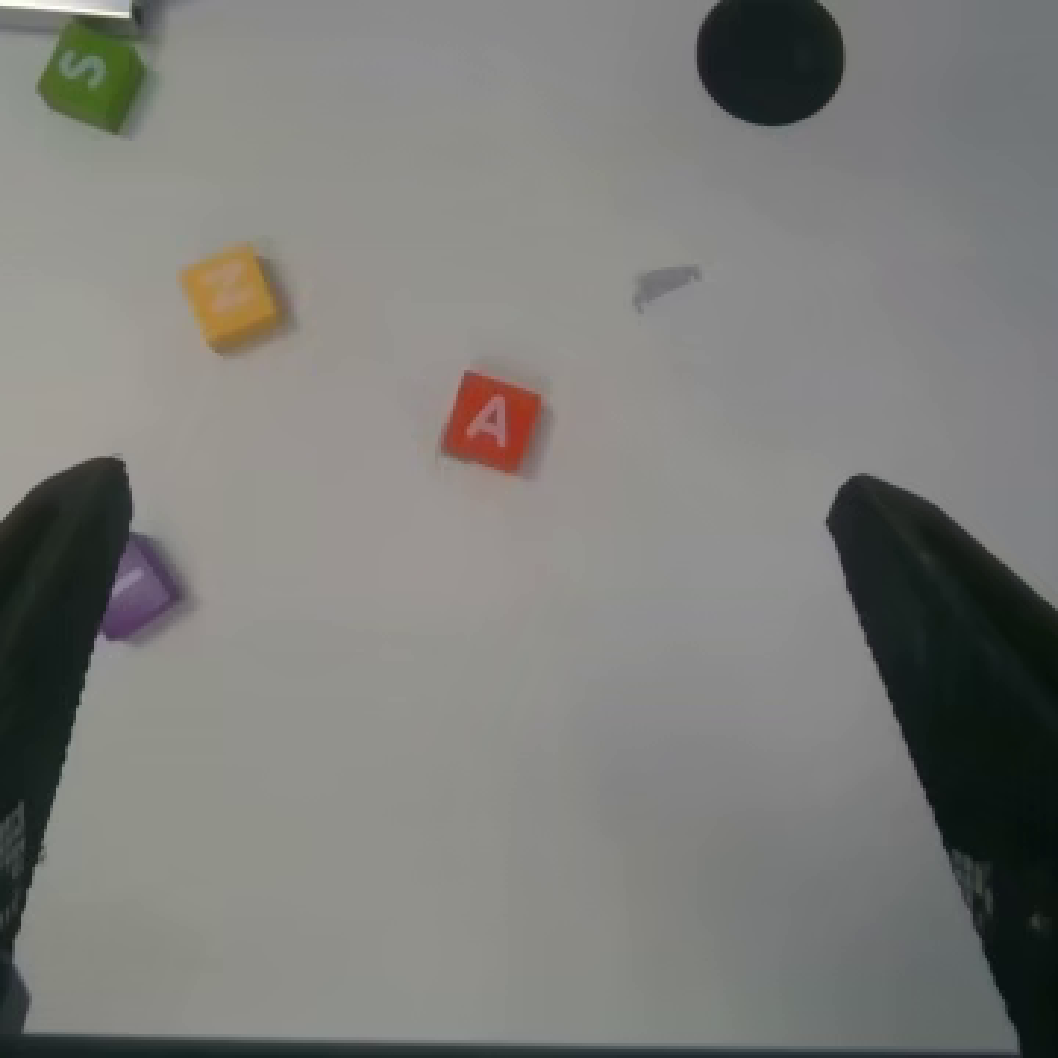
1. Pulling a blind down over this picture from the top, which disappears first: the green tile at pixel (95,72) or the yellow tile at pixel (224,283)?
the green tile
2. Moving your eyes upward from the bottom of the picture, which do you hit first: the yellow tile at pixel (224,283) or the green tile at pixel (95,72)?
the yellow tile
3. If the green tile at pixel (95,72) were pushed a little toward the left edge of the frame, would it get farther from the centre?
yes
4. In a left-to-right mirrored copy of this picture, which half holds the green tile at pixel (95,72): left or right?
right
